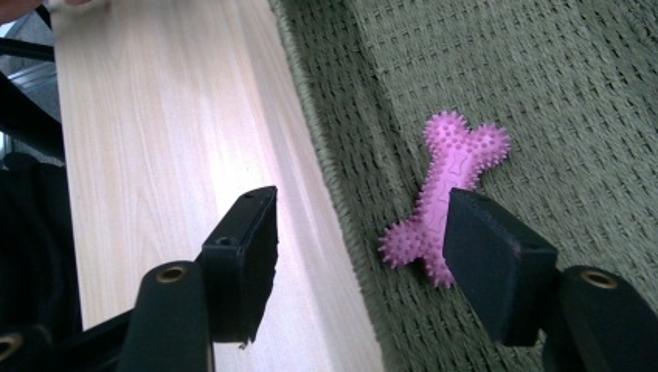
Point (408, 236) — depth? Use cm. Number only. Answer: 21.8
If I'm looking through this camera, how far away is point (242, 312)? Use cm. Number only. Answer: 7.3
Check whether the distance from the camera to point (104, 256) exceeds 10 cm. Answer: Yep.
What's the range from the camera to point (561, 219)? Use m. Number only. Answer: 0.231
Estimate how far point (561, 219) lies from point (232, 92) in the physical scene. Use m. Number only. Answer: 0.282
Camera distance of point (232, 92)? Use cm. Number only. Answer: 30.7
